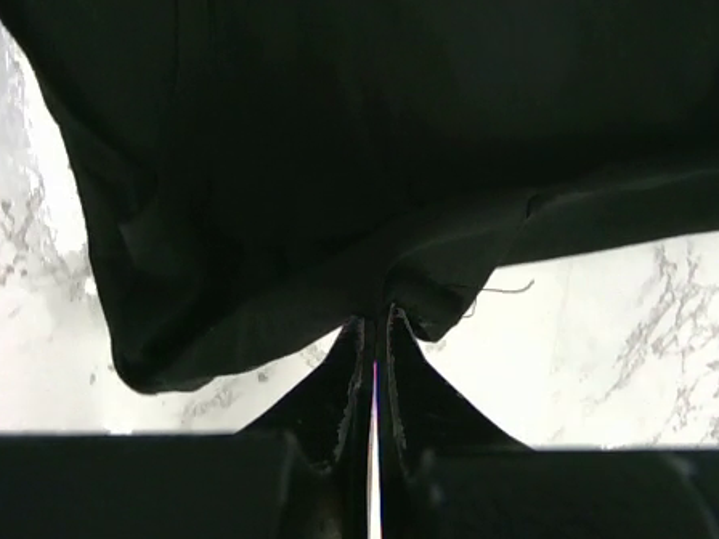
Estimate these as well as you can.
What depth does the camera see the spot at (605,369) at?
roughly 398 millimetres
depth from camera for the spot at (194,95)
roughly 247 millimetres
So is the spot at (116,392) further from the camera than 200 millimetres, would you say? (Y/N)
Y
Give me the range from the camera to the spot at (121,77).
roughly 238 millimetres
How far apart, point to point, are the spot at (626,247) and the spot at (194,95)?
roughly 250 millimetres
